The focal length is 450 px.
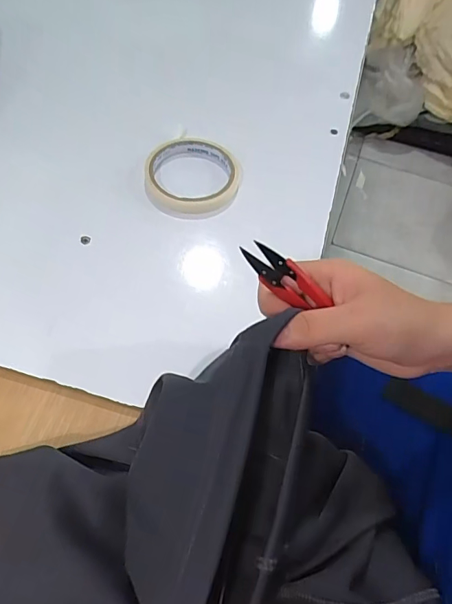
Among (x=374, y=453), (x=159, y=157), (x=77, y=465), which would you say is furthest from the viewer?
(x=159, y=157)

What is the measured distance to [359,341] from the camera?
25.0 centimetres

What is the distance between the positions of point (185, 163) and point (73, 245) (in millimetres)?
149

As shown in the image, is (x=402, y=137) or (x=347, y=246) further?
(x=402, y=137)

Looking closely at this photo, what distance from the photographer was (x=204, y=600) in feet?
0.704

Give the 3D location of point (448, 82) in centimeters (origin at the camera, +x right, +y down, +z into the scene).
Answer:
(70.1, -69.0, 140.9)

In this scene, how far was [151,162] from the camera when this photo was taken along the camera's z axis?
0.443m

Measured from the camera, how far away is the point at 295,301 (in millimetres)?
273

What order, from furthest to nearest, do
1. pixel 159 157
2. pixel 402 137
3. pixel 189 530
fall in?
pixel 402 137 > pixel 159 157 > pixel 189 530

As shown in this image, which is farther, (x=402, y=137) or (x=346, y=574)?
(x=402, y=137)

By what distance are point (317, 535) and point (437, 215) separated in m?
1.406

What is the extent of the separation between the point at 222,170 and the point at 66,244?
6.91 inches

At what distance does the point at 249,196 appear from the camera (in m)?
1.859

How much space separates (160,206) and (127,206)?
0.031 m

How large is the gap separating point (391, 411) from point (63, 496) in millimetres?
282

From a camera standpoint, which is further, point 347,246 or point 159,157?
point 347,246

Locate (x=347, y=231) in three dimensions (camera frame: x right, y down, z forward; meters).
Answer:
(0.377, -0.219, 1.393)

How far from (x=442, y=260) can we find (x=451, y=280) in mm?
71

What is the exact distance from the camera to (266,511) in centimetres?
27.6

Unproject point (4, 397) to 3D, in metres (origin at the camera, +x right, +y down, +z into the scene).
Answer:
(-0.173, 0.074, 0.351)

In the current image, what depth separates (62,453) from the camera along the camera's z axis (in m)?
0.308

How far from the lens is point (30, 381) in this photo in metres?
0.355

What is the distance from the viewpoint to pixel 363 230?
1.410m
